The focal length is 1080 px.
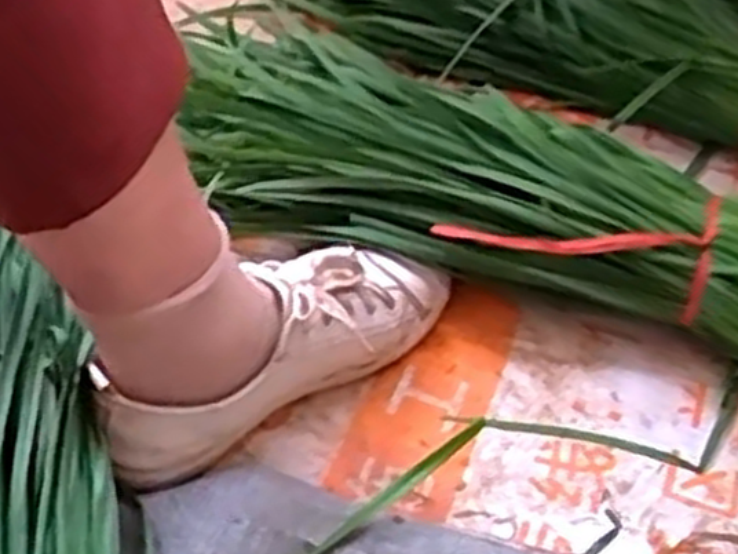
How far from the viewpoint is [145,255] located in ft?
1.604

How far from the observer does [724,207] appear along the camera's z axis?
649 mm

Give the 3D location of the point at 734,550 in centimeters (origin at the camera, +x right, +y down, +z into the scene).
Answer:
(19.5, 14.6, 57.3)

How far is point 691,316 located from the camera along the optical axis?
0.644m

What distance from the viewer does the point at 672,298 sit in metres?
0.631

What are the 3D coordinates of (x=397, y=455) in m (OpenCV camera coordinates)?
(0.016, 0.101, 0.612)

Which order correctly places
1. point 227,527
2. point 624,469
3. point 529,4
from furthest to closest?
point 529,4 > point 624,469 > point 227,527

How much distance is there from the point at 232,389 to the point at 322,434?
0.081m

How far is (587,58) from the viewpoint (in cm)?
77.6

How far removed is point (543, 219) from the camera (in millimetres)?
641

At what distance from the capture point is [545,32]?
78.9cm

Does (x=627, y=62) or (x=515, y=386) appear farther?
(x=627, y=62)

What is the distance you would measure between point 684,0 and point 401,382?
14.25 inches

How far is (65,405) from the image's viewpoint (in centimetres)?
53.2

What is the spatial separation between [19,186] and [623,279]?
0.355 meters

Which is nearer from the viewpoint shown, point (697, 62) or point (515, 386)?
point (515, 386)

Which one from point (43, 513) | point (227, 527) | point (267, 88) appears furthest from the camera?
point (267, 88)

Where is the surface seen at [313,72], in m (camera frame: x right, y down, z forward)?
(-0.038, -0.141, 0.745)

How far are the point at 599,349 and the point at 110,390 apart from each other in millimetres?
297

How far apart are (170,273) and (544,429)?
25.2 cm

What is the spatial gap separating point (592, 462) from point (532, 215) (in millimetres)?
148

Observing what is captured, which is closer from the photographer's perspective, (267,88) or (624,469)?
(624,469)

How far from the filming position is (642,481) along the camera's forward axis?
0.601 m
